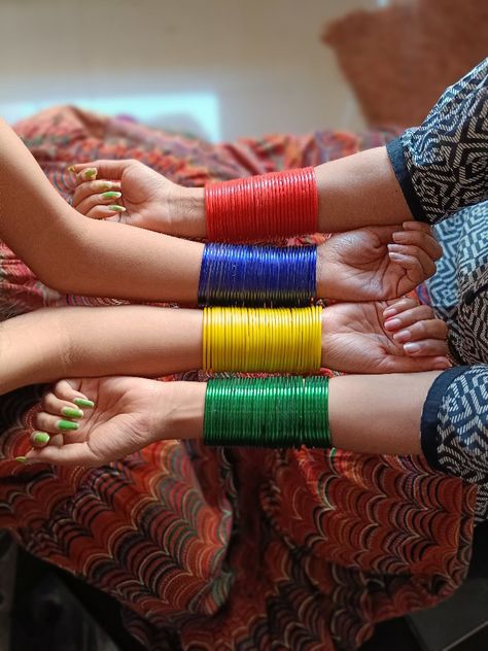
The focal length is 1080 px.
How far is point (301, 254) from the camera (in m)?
1.076
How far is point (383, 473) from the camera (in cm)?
106.8
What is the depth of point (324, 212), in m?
1.074
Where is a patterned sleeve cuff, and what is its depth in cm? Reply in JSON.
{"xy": [433, 414], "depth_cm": 99.0}
